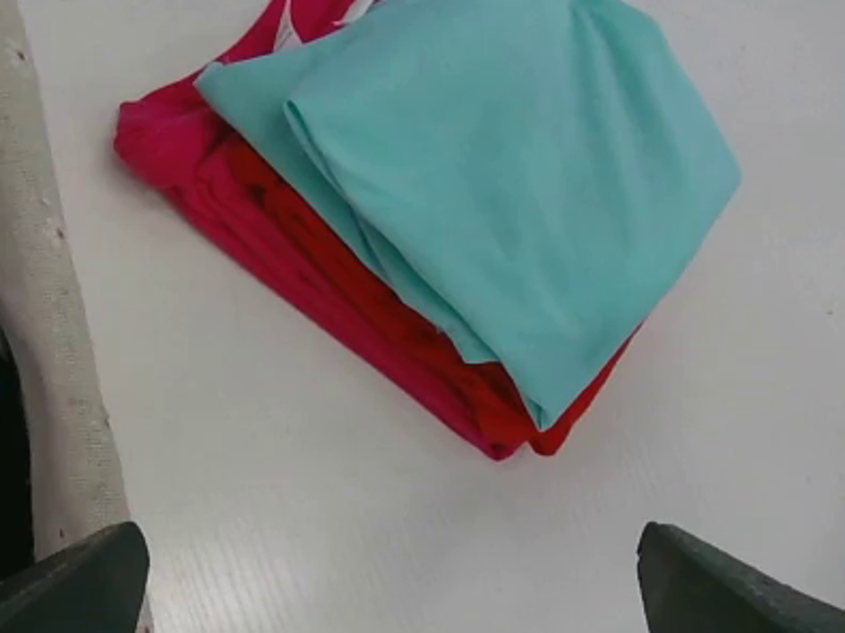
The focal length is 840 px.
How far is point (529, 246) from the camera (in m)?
0.371
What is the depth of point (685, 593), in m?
0.127
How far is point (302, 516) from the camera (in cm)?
38.2
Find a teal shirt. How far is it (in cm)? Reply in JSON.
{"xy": [501, 133], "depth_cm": 38.4}
